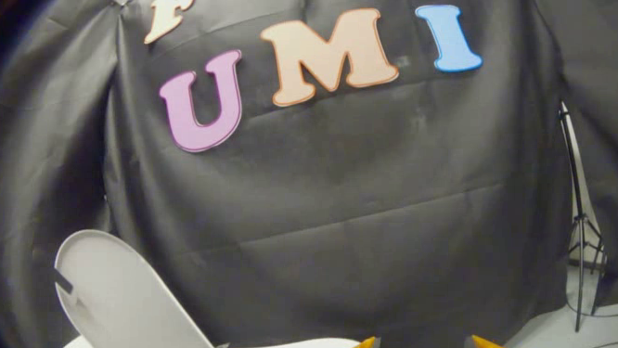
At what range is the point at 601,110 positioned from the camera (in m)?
0.568

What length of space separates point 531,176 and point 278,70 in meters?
0.787

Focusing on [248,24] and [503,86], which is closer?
[503,86]

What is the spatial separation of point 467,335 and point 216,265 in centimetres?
76.9

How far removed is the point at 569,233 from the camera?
2.305 ft

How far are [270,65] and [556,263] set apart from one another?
3.906 ft

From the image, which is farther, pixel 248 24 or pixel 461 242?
pixel 248 24

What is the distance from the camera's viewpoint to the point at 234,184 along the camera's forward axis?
30.53 inches

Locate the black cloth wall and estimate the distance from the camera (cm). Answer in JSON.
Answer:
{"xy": [380, 220], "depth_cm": 70.6}

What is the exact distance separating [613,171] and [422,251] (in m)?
0.711

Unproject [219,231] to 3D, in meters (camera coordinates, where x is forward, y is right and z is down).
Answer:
(0.774, -0.254, 0.163)

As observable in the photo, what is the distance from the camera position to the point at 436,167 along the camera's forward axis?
69.6cm

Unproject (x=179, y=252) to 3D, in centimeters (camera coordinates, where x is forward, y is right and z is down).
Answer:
(79.1, -40.4, 23.4)

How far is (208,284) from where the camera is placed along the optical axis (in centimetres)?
77.3

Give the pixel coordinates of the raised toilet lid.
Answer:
[131,321]

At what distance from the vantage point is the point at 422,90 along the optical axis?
721 mm

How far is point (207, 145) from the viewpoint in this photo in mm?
798

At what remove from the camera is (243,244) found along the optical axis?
760 mm
